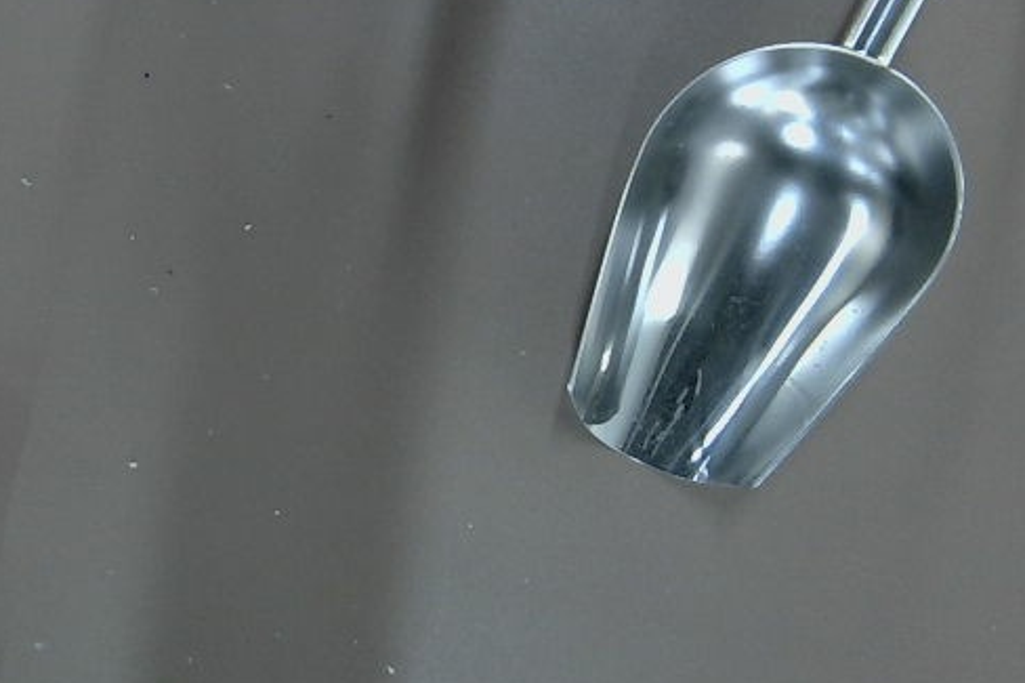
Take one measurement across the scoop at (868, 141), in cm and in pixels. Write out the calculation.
Real span ≈ 8.2 cm
Opposite edges: (750, 51), (962, 214)
Apparent span = √((962 − 750)² + (214 − 51)²) = 267 px
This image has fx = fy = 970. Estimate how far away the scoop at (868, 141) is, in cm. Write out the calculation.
Depth = focal length × real span ÷ apparent span = 970 × 8.2 ÷ 267 = 29.8 cm
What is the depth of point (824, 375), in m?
0.314
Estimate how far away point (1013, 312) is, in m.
0.334
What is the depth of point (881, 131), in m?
0.303
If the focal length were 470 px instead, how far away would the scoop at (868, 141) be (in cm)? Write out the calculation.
Depth = focal length × real span ÷ apparent span = 470 × 8.2 ÷ 267 = 14.4 cm
